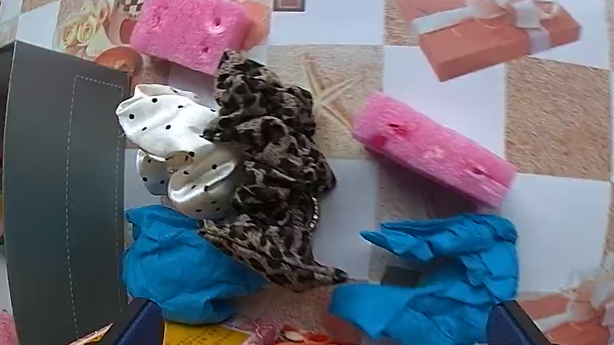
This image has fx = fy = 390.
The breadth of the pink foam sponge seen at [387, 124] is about 2.1 centimetres.
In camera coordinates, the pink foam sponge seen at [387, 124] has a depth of 15.3 centimetres.
